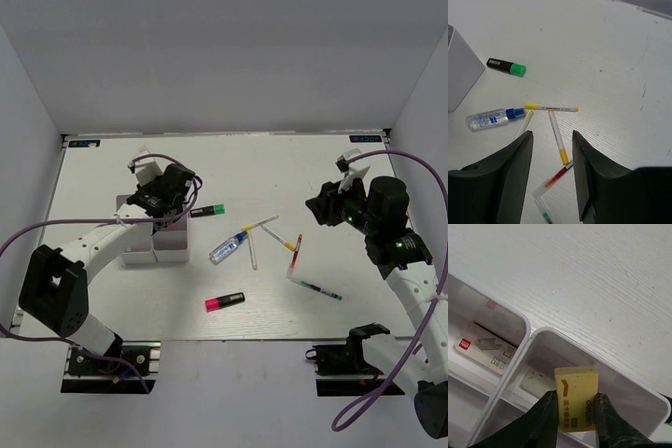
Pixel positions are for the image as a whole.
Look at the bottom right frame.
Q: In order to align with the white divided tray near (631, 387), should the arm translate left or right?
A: right
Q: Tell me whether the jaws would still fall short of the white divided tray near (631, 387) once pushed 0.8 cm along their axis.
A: yep
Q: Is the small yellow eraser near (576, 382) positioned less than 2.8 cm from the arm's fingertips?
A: yep
